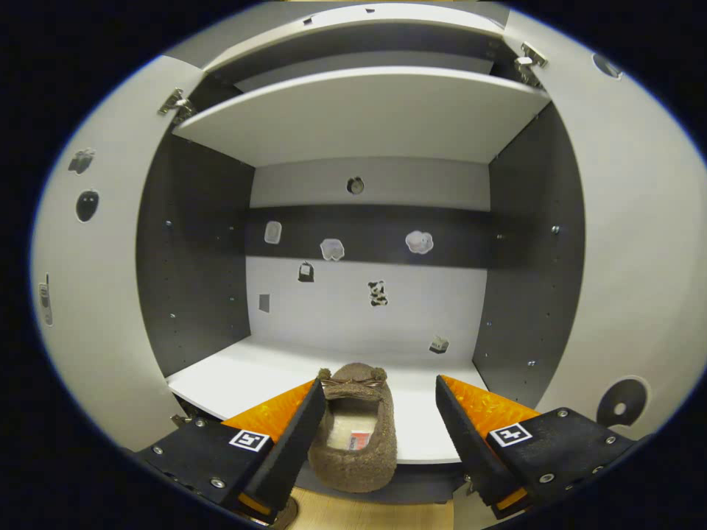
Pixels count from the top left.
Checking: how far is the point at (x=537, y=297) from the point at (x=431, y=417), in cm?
distance from the point at (x=537, y=297) to the point at (x=431, y=417) is roughly 22.8 centimetres
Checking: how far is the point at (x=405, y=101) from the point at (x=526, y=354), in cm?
distance from the point at (x=405, y=101) to the point at (x=526, y=354) is roughly 35.4 centimetres
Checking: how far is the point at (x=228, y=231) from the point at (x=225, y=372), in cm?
distance from the point at (x=228, y=231) to the point at (x=225, y=372) is roughly 30.3 centimetres
